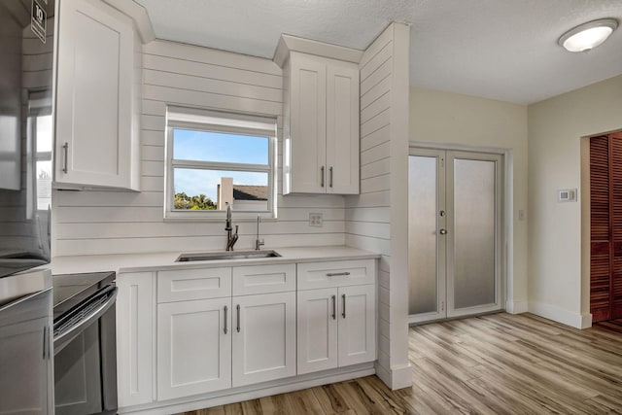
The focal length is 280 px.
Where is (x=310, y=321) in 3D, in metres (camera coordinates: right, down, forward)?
(0.00, 0.79, 1.98)

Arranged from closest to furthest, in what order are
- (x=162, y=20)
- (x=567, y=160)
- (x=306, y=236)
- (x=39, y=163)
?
(x=39, y=163) < (x=162, y=20) < (x=306, y=236) < (x=567, y=160)

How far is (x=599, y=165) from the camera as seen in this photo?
3168 millimetres

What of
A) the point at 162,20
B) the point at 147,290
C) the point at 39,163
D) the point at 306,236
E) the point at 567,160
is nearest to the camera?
the point at 39,163

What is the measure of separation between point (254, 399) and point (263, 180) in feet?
5.68

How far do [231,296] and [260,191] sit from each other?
112 cm

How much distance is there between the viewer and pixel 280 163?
2.60 metres

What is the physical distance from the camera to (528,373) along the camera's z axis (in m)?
2.17

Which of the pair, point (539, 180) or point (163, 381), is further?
point (539, 180)

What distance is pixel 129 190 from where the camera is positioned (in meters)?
2.01

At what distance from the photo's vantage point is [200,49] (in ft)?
7.73

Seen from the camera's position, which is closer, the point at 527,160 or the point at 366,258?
the point at 366,258

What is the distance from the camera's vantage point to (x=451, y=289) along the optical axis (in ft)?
10.6

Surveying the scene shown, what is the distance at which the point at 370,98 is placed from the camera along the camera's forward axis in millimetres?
2303

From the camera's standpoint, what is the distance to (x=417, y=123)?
3068 millimetres

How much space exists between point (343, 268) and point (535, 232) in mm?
2850

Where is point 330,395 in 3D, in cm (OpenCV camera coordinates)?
(14, 127, 192)

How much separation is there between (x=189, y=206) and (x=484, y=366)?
2766mm

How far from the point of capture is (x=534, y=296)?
11.4ft

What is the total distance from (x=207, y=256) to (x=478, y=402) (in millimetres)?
2128

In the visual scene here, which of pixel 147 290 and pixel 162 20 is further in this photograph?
pixel 162 20

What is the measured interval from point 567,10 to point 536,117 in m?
1.89

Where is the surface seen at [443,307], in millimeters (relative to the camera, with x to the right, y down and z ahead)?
(1499, 1131, 3205)
